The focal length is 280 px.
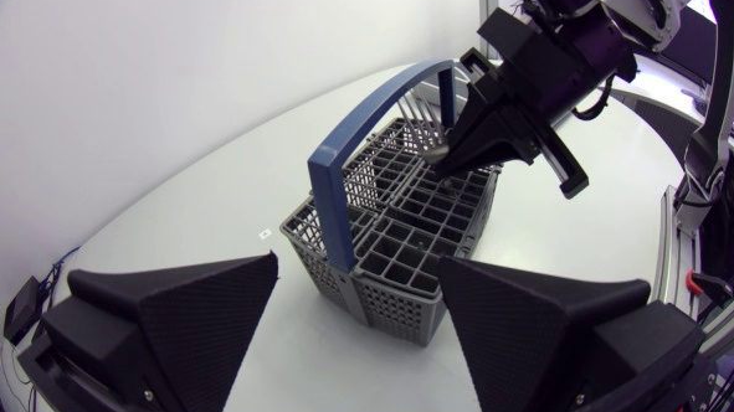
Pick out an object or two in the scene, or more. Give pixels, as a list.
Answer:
- basket (401, 222)

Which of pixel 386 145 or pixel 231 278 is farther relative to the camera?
pixel 386 145

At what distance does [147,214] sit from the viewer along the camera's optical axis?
48.8 centimetres

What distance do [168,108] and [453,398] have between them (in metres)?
0.745

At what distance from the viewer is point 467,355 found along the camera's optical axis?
0.261 ft

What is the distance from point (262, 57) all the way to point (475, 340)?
74.9cm

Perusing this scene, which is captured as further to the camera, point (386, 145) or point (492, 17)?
point (386, 145)

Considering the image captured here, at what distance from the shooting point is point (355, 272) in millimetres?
204

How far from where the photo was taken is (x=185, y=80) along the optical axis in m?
0.509

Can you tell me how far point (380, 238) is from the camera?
0.229 meters

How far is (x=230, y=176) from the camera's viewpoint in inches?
20.96

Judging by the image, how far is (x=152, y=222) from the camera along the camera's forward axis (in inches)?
18.25

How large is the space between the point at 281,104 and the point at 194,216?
0.412 meters

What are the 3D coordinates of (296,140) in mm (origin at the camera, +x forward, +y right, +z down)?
(595, -156, -143)

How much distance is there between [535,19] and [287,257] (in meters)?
0.373

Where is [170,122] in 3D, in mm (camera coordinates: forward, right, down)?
(532, -470, -193)

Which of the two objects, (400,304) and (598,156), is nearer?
(400,304)

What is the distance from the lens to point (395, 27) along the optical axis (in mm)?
839
